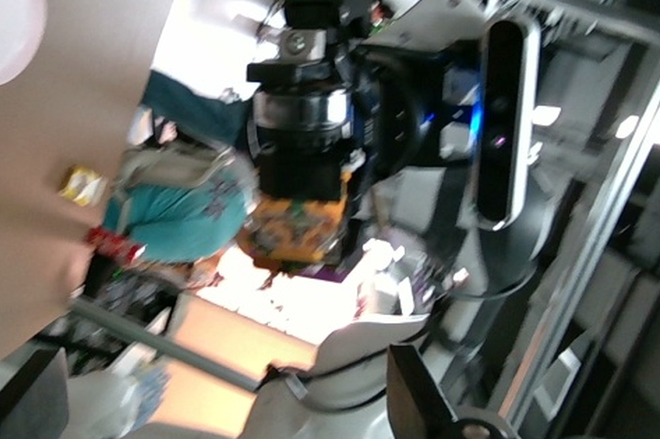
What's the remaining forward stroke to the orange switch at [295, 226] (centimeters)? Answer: About 14 cm.
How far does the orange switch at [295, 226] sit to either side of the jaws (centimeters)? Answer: Right 3 cm.
